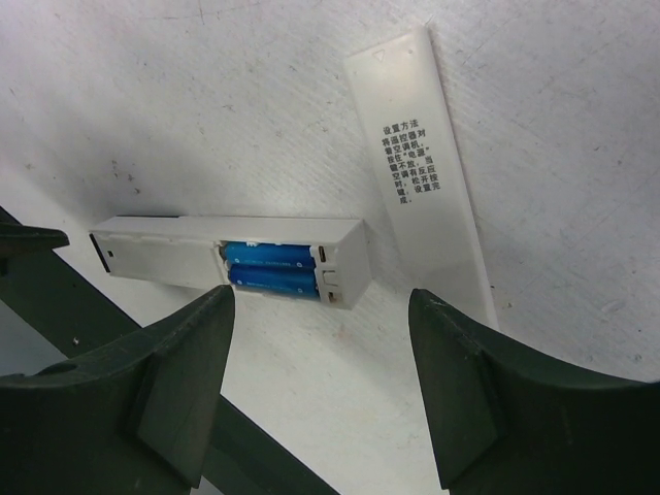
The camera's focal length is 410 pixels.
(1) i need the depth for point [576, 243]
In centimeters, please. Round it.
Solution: About 12 centimeters.
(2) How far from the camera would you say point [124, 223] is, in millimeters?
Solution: About 211 millimeters.
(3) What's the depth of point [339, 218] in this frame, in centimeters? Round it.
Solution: About 16 centimeters.
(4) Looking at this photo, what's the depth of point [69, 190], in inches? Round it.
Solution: About 10 inches.
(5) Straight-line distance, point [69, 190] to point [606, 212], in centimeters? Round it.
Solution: About 27 centimeters.
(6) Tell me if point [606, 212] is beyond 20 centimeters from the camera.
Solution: No.
